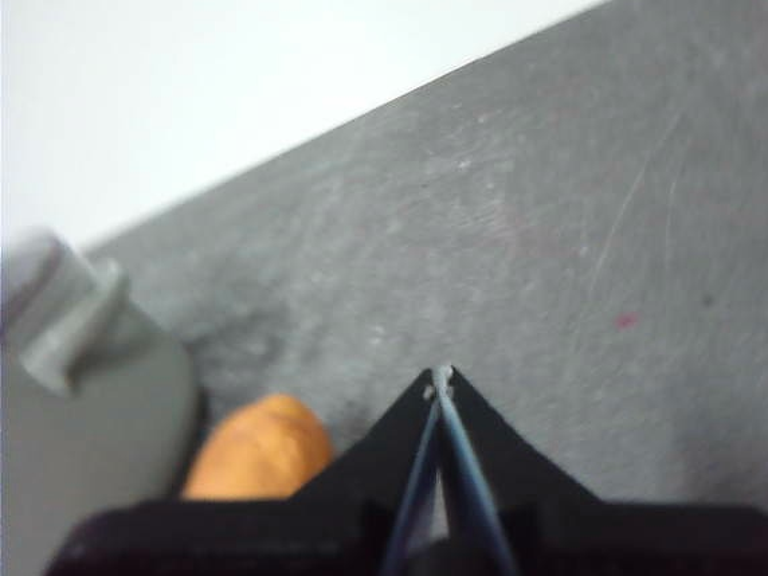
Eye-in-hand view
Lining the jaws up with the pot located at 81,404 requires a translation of 17.7 centimeters to the left and 10.0 centimeters down.
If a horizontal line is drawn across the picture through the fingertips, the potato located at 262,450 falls below it.
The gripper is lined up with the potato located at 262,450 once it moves 7.7 centimeters to the left and 9.7 centimeters down.
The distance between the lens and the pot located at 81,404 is 30.1 centimeters.
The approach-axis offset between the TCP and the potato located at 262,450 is 10.2 centimeters.
